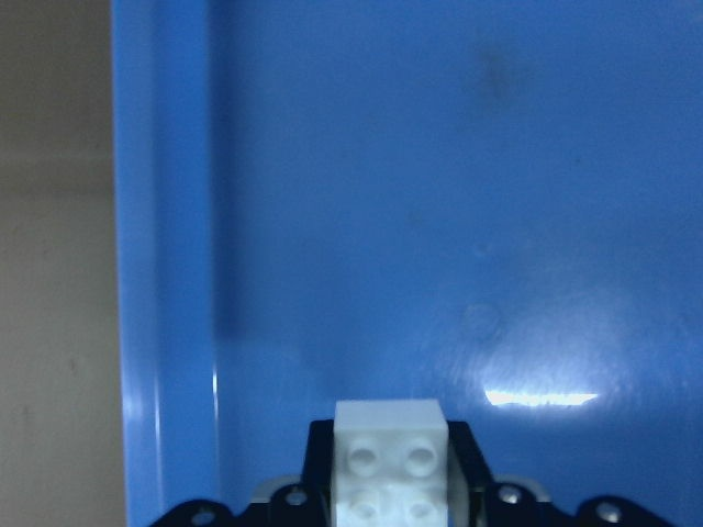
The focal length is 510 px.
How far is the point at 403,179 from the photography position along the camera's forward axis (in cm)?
19.8

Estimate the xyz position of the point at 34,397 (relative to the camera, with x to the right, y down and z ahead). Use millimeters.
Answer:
(-131, 55, 205)

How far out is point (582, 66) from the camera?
195 mm

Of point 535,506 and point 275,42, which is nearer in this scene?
point 535,506

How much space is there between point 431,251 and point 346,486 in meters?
0.095

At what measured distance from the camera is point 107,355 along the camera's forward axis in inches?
8.05

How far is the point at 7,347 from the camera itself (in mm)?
204

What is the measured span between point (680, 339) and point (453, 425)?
0.112 metres

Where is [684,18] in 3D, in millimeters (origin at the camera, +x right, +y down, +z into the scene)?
(126, -94, 193)

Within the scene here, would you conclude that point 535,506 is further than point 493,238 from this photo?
No

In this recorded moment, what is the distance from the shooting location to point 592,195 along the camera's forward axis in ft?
0.649

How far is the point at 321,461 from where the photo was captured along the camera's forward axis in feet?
0.430

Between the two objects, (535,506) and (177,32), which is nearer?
(535,506)

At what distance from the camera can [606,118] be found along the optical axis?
19.6 cm

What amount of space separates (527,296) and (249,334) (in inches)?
4.37

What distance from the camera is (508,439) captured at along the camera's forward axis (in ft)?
0.671

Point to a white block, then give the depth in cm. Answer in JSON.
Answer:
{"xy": [390, 467], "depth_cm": 14.0}

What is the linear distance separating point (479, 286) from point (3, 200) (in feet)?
0.626
